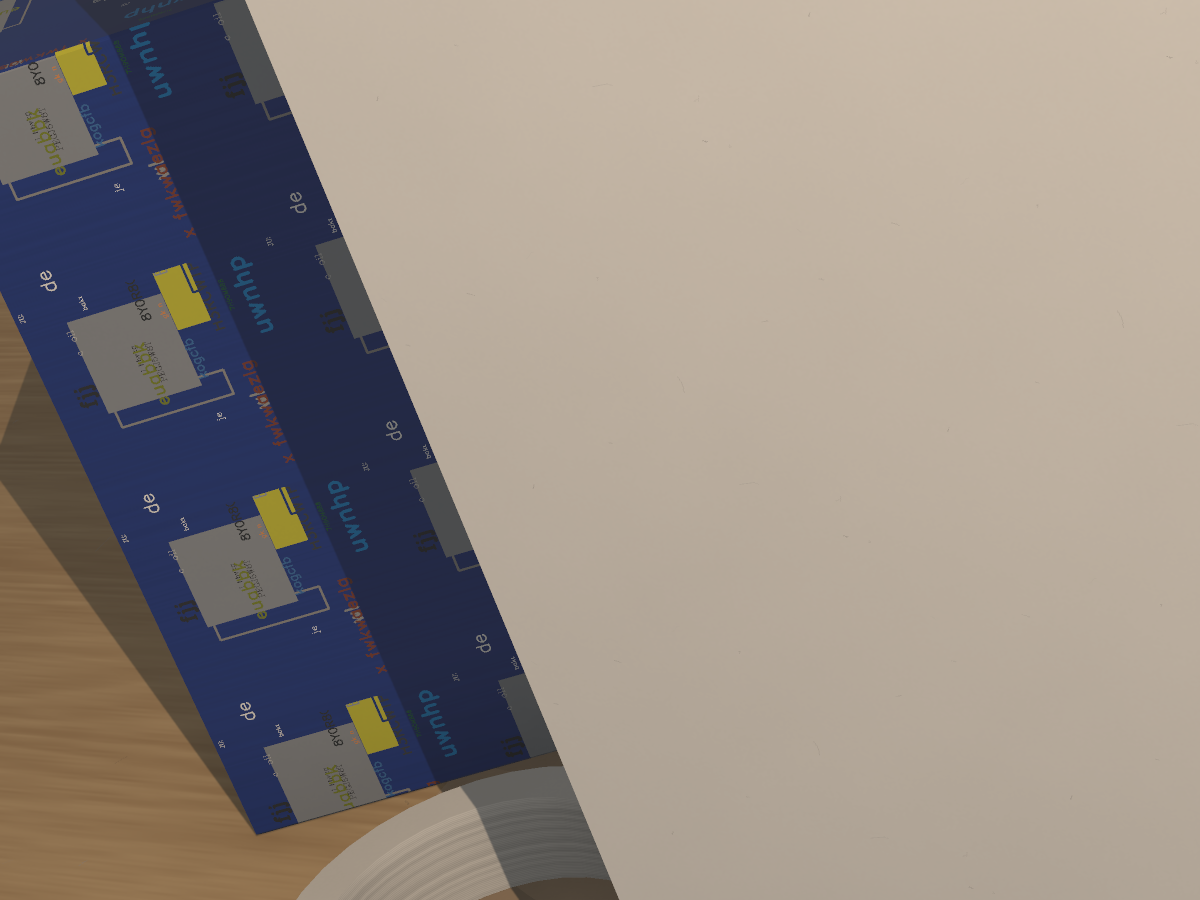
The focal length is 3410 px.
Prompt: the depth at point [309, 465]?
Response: Roughly 81.9 centimeters

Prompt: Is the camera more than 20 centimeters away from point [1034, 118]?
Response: Yes

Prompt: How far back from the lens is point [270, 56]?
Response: Roughly 56.0 centimeters

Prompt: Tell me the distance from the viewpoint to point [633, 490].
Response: Roughly 58.6 centimeters

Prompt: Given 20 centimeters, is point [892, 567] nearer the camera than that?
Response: No

